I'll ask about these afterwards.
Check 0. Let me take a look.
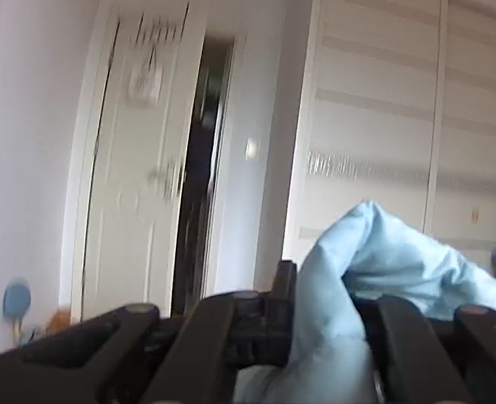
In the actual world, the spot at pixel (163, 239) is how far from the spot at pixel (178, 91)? 0.76 m.
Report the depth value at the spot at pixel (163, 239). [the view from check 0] 2.43 m.
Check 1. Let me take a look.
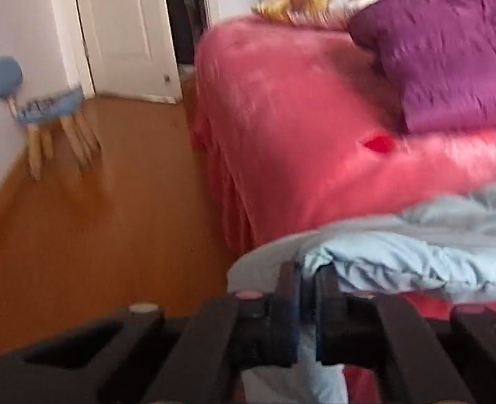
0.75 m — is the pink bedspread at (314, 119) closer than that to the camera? Yes.
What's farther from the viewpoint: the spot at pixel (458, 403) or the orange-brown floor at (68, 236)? The orange-brown floor at (68, 236).
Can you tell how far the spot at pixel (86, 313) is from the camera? 1.01 m.
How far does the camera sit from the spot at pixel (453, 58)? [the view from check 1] 0.39 m.
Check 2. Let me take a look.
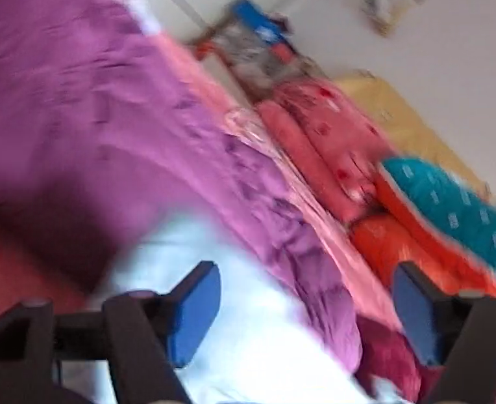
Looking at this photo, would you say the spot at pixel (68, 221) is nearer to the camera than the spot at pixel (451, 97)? Yes.
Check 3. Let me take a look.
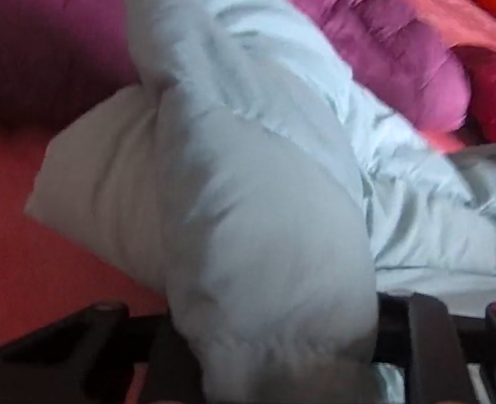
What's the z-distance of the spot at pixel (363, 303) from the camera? 0.10 m.
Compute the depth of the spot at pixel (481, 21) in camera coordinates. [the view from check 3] 1.07 m.
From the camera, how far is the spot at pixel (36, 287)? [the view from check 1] 1.11 m.
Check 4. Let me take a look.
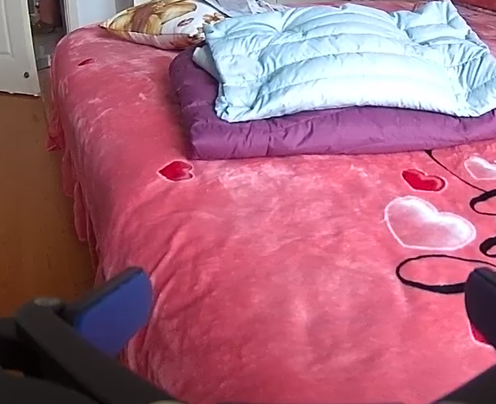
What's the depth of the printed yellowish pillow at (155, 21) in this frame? 1.04 m.
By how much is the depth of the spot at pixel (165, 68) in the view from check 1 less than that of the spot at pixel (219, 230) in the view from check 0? 0.57 m.
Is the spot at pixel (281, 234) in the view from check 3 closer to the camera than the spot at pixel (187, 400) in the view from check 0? No.
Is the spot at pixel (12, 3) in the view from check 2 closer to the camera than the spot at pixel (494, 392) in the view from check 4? No.
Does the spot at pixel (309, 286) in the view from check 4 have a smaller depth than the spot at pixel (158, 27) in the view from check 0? Yes.
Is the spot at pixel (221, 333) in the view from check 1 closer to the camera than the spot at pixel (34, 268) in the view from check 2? Yes.
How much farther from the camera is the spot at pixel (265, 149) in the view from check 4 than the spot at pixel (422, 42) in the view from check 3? 0.17 m.
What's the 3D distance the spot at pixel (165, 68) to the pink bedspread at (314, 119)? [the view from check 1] 1.93 m.
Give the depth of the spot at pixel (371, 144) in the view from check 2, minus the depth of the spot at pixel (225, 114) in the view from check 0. -1.14 m.
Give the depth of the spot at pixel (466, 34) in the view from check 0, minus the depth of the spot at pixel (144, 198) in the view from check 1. 1.31 m.
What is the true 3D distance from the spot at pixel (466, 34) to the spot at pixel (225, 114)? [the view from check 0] 1.61 m.
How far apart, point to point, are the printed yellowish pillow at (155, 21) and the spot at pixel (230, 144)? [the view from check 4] 0.61 m.
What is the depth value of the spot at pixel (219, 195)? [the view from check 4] 0.53 m.
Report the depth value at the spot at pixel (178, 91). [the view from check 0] 2.47 m.
